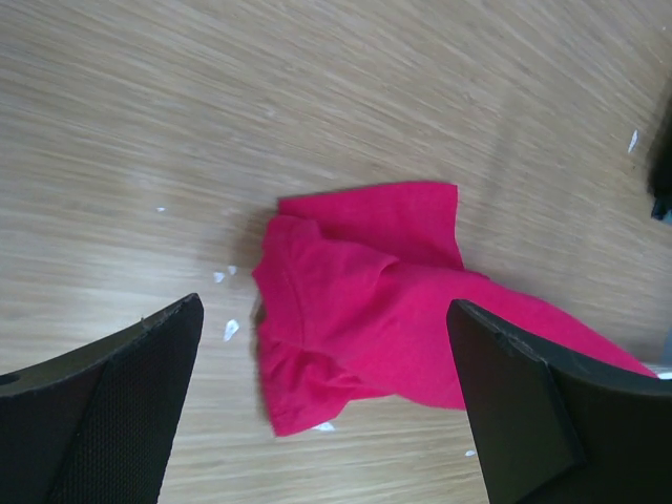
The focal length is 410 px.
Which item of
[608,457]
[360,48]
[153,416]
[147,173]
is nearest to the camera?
[608,457]

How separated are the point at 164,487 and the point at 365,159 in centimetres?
28.9

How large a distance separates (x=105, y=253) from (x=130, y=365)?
0.18m

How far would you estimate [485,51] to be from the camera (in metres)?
0.36

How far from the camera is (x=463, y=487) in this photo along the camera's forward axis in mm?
488

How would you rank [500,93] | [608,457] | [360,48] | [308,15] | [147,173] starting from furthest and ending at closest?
[500,93] > [360,48] > [308,15] > [147,173] > [608,457]

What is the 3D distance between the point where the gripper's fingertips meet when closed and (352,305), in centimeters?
11.8

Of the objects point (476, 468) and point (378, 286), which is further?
point (476, 468)

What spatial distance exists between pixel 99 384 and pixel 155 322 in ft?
0.11

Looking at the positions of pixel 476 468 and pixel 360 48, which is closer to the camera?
pixel 360 48

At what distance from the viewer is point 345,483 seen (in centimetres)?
38.9

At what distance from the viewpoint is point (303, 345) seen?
256 millimetres

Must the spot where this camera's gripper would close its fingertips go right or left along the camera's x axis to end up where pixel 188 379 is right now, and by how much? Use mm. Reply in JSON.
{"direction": "left", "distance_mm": 45}

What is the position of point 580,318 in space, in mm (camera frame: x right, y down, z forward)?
(320, 85, 538)

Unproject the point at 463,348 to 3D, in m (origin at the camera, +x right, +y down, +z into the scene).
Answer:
(0.041, 0.030, 0.132)

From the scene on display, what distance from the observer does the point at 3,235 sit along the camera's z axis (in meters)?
0.22

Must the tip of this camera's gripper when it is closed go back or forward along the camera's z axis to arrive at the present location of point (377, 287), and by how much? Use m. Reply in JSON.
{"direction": "forward", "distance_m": 0.129}

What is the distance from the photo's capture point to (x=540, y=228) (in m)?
0.46

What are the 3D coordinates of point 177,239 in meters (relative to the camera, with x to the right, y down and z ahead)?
(-0.103, -0.009, 0.267)

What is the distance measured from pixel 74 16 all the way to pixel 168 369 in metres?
0.21

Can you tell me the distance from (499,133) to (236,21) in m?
0.26

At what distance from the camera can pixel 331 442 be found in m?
0.37

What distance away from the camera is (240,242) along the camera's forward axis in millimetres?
289

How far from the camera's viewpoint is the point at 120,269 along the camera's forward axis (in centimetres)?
25.4

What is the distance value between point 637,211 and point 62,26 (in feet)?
2.15

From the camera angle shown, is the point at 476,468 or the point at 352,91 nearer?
the point at 352,91

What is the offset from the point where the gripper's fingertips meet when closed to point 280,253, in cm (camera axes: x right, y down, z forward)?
(-3.3, -1.9, 12.1)
